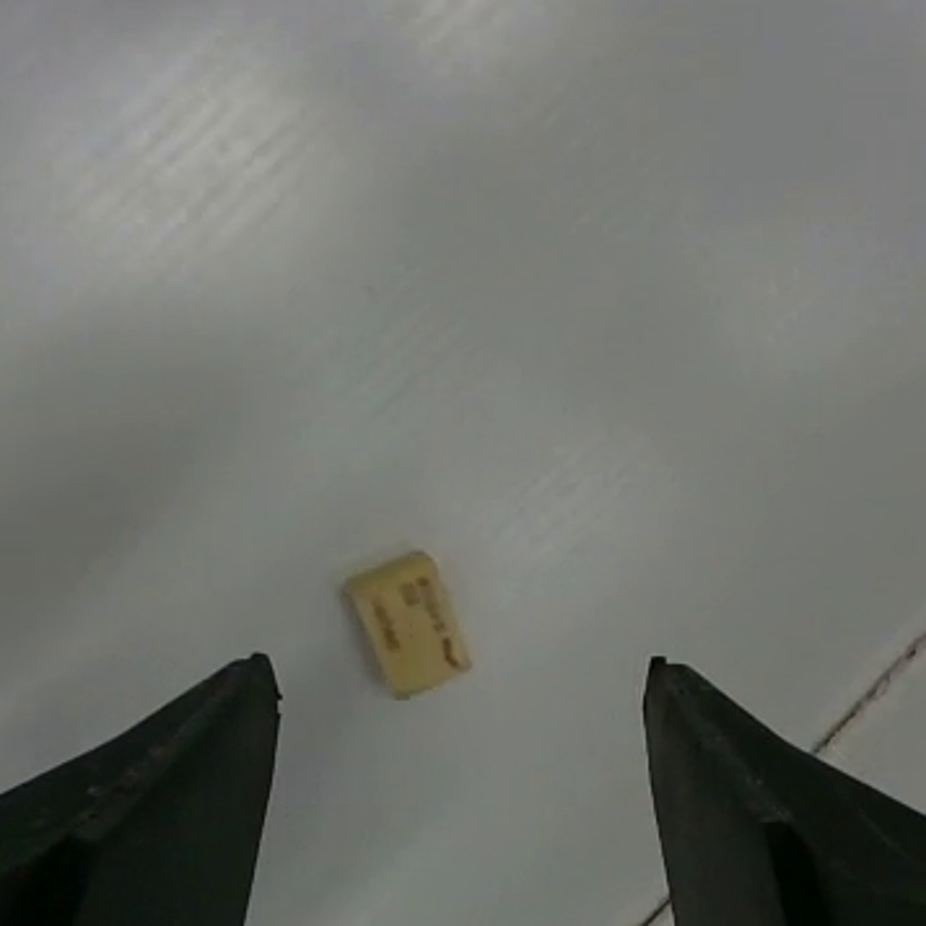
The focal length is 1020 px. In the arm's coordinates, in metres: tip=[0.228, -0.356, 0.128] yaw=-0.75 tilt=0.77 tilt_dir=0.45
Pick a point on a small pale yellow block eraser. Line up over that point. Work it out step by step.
Small pale yellow block eraser: pixel (403, 605)
Spot straight below the gripper: (323, 558)
Offset right in the image ≈ 0.019 m
Offset up in the image ≈ -0.013 m
Image right, in the arm's axes = (cos(yaw), sin(yaw)) = (cos(-0.75), sin(-0.75)) = (0.732, -0.682)
Image up, in the arm's axes = (-sin(yaw), cos(yaw)) = (0.682, 0.732)
Move = offset right × image right + offset up × image up = 0.019 × (0.732, -0.682) + (-0.013) × (0.682, 0.732) = (0.005, -0.022) m
New position = tip + move = (0.228, -0.356) + (0.005, -0.022) = (0.233, -0.378) m
Distance to move = √(0.005² + (-0.022)²) = 0.023 m
Already lined up (within 0.02 m)? 0.023 ≥ 0.02, so no
